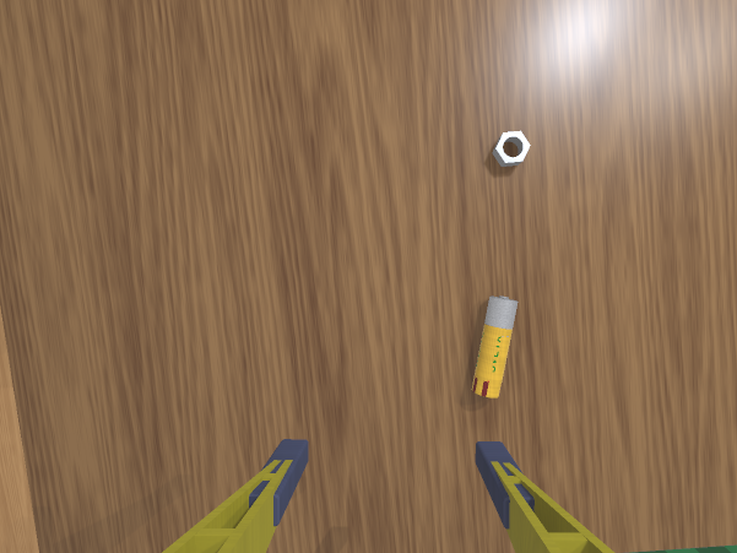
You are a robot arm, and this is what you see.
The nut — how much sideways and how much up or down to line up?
82 mm right, 156 mm up

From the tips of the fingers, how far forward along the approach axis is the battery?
101 mm

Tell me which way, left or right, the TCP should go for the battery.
right

